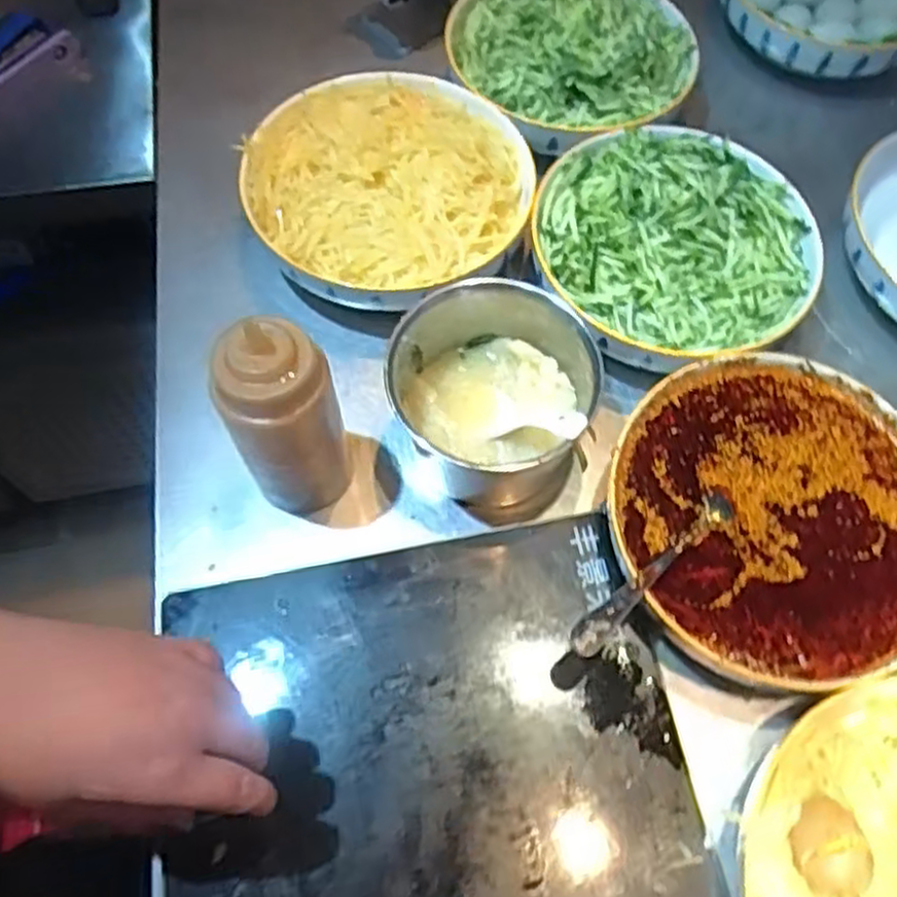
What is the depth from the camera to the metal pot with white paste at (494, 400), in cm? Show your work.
Edge pixels: (493, 278), (493, 520)
Physical size across the view ~ 17.0 cm
Size in pixels = 520 - 278 = 242 px
Focal length ~ 810 px
Depth = focal length * physical size / size in pixels = 810 * 17.0 / 242 = 56.9 cm
